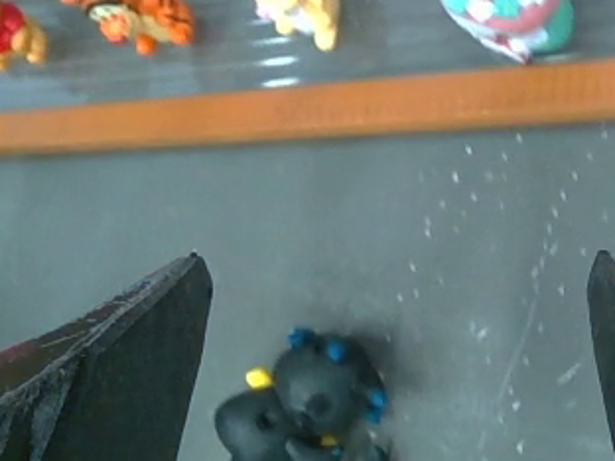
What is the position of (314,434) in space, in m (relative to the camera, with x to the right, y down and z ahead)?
(0.003, 0.072, 0.282)

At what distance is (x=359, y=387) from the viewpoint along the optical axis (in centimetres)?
27.6

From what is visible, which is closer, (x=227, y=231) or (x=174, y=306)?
(x=174, y=306)

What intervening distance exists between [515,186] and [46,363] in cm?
21.8

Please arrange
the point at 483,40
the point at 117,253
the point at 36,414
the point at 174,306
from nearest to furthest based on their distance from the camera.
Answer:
the point at 36,414
the point at 174,306
the point at 483,40
the point at 117,253

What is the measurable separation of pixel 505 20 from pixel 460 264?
0.320 feet

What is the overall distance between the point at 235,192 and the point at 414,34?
0.103 m

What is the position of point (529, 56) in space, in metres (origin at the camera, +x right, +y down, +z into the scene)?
(0.079, -0.062, 0.265)

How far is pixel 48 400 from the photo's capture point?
0.297 ft

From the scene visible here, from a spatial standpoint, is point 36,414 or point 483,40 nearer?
point 36,414

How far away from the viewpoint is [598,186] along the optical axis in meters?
0.270

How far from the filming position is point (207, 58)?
0.353 m

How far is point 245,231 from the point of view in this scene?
13.30 inches

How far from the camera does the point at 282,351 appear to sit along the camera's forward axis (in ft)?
1.052

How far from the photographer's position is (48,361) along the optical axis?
0.099 m

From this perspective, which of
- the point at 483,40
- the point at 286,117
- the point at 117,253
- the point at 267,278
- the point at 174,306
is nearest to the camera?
the point at 174,306

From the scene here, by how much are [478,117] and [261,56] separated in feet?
0.369

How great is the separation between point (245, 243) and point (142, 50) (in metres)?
0.098

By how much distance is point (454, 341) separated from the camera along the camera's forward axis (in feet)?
0.942

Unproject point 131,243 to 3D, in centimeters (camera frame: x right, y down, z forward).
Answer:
(-7.8, 0.5, 36.5)

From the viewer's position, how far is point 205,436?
0.331 meters

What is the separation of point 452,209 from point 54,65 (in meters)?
0.216

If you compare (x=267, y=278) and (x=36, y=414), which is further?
(x=267, y=278)
